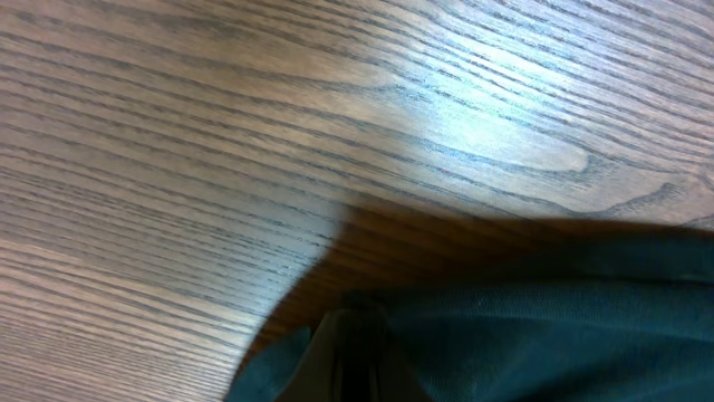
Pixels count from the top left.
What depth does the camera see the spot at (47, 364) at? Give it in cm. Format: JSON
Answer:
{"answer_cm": 18.9}
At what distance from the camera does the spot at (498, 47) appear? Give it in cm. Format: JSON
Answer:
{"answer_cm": 13.3}
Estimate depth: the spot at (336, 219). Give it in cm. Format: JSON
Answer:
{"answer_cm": 15.8}
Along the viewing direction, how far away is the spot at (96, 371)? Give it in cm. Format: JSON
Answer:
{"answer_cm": 19.0}
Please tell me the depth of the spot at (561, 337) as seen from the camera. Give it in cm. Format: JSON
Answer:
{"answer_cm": 15.9}
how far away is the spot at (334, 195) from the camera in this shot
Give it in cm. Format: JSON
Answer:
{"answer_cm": 15.4}
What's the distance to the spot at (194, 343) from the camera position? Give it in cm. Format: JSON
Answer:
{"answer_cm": 18.2}
